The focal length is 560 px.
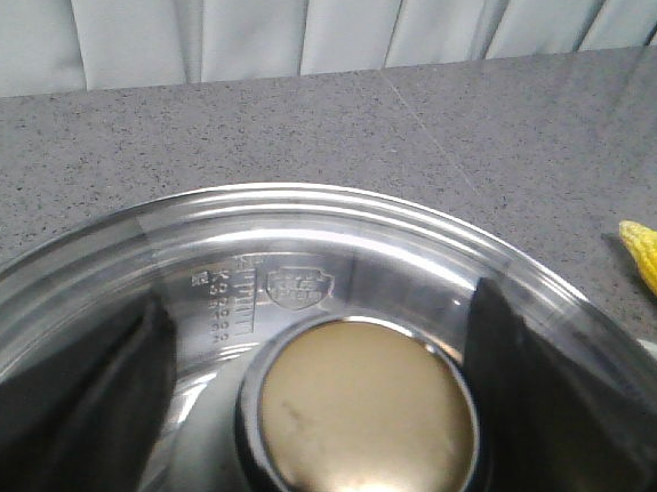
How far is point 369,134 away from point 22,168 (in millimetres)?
268

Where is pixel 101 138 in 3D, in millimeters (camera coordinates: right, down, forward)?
(-173, -82, 427)

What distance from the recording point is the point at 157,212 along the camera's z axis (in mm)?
200

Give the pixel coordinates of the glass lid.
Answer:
[313, 231]

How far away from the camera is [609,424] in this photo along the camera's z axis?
7.5 centimetres

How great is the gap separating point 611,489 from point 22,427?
0.072 m

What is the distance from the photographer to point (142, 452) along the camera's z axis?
0.098 m

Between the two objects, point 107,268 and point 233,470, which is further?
point 107,268

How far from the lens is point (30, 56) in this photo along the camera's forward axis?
427 mm

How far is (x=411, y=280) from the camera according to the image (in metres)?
0.210

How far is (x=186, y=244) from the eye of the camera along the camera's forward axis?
0.650 feet

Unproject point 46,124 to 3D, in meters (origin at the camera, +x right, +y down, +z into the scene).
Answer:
(-0.215, -0.092, 0.428)

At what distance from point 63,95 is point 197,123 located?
4.33 inches

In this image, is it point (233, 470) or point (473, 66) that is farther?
point (473, 66)

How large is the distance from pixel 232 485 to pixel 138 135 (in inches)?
15.28

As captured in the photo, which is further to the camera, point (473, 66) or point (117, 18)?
point (473, 66)

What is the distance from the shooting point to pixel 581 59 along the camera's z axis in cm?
64.8

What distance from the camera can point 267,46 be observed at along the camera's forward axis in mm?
505
